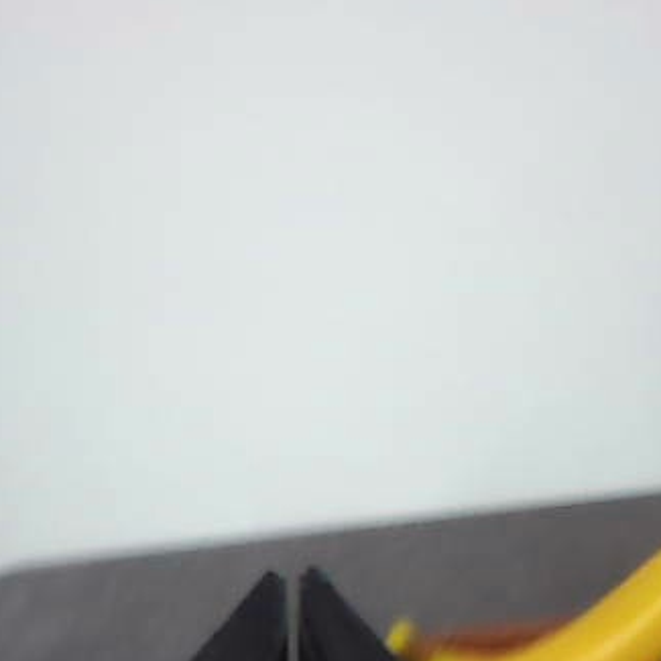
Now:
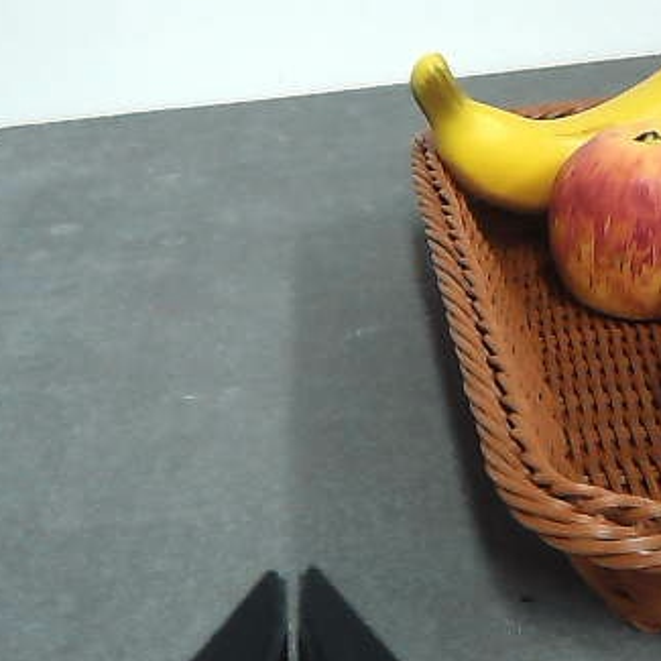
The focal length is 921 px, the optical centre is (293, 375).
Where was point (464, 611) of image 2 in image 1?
out of view
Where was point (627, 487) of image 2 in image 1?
out of view
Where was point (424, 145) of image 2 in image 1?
out of view
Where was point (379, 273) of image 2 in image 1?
out of view
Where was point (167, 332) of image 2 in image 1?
out of view
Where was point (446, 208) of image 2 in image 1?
out of view
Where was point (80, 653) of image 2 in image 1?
out of view
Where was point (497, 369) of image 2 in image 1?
out of view
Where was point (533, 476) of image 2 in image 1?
out of view
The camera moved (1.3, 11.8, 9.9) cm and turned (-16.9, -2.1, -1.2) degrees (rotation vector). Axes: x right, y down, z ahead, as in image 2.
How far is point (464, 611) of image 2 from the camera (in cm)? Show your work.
In image 1: out of view, so can't triangulate
Depth by eye ~ 26.6 cm
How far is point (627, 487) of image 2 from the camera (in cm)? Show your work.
In image 1: out of view, so can't triangulate
Depth by eye ~ 28.7 cm
